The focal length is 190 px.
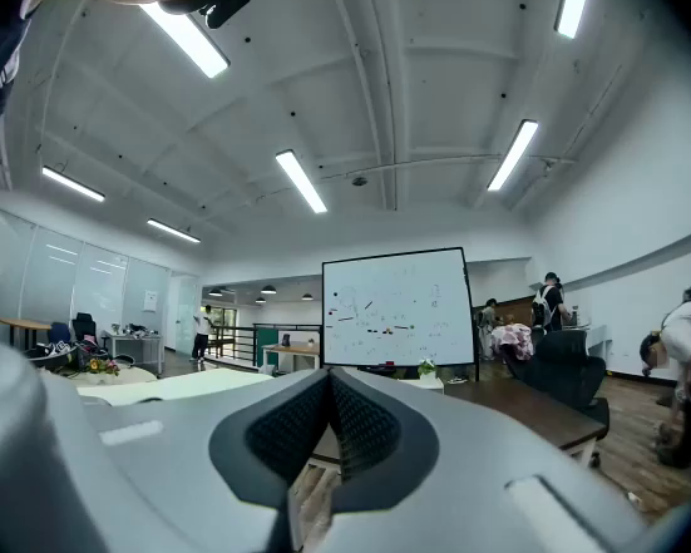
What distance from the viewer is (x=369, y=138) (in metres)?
2.58

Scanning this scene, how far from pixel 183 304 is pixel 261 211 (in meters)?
3.77

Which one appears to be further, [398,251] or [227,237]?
[227,237]

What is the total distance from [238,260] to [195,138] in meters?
3.28

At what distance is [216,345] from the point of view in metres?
4.30

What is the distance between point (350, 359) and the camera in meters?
1.47

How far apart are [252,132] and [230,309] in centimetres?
460.0

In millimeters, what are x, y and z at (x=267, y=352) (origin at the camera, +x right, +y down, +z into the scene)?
(-1242, 1241, 2778)

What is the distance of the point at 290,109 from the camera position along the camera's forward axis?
2.03 meters

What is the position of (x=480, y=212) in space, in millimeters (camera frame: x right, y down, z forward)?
(3115, -1454, 3777)

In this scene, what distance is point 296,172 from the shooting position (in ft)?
6.82

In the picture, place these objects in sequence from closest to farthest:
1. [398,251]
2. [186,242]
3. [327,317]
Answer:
[327,317] → [398,251] → [186,242]

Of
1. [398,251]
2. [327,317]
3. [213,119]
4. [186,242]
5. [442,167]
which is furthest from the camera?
[186,242]

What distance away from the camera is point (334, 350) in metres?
1.53

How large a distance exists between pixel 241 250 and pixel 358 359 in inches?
187.11

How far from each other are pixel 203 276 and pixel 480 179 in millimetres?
7574

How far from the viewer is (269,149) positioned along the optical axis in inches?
105.70

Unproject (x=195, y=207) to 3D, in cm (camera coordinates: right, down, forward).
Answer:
(-364.8, -171.3, 368.5)

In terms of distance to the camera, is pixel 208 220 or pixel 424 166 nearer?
pixel 424 166

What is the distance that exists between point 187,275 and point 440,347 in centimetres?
649.8

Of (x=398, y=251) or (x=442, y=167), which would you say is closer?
(x=442, y=167)

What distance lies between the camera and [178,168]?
2572mm

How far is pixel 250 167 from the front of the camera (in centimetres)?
300.2
